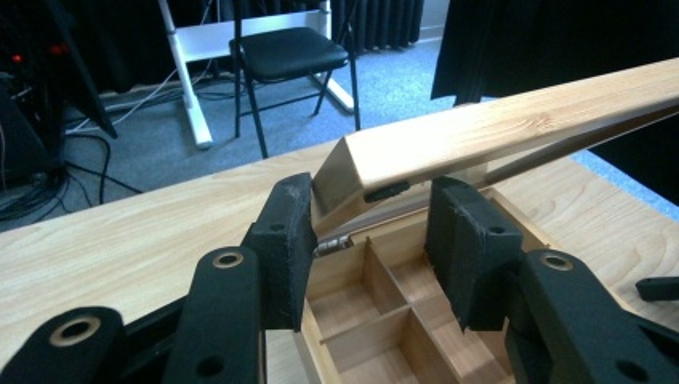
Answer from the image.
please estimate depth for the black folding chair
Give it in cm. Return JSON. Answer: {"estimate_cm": 121.3}
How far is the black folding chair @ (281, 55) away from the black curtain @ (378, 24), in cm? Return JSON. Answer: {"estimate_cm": 128.7}
